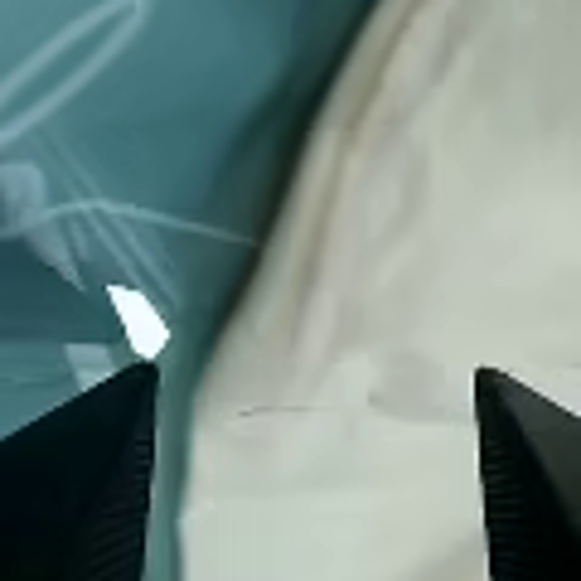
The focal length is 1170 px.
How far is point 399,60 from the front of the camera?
17.9 centimetres

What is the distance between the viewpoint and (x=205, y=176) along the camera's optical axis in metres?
0.173

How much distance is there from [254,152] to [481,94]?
0.149ft

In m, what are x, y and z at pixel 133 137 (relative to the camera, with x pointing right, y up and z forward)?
(-0.022, 0.021, 0.161)

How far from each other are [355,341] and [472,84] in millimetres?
56

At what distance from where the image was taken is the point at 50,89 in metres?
0.148

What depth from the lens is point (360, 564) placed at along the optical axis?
11.04 inches

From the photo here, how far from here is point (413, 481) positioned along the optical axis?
10.63 inches

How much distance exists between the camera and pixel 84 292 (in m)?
0.174

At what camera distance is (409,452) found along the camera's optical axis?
0.851 ft

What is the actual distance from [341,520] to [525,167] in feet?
0.305

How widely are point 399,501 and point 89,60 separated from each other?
0.510 ft

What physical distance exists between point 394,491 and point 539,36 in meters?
0.117

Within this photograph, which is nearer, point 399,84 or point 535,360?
point 399,84

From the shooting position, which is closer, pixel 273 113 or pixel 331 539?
pixel 273 113

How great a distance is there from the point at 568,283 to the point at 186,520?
97mm

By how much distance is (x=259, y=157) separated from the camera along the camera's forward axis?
0.579 ft

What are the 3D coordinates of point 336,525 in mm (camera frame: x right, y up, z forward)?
(10, -52, 262)

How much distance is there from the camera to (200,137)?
167 mm

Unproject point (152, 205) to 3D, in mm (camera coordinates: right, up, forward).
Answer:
(-20, 12, 171)
